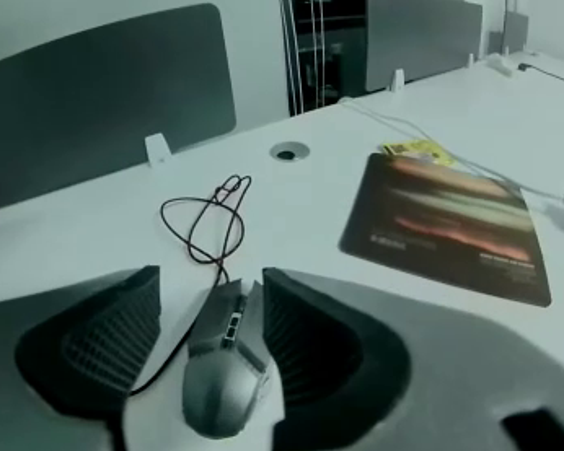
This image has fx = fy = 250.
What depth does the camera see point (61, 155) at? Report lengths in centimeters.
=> 28.6cm
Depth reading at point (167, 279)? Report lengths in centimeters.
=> 24.1cm
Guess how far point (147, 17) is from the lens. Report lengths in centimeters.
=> 22.5cm
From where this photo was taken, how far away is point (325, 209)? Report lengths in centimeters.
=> 31.5cm
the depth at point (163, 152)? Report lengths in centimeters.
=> 37.7cm
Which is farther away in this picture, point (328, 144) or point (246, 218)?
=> Point (328, 144)
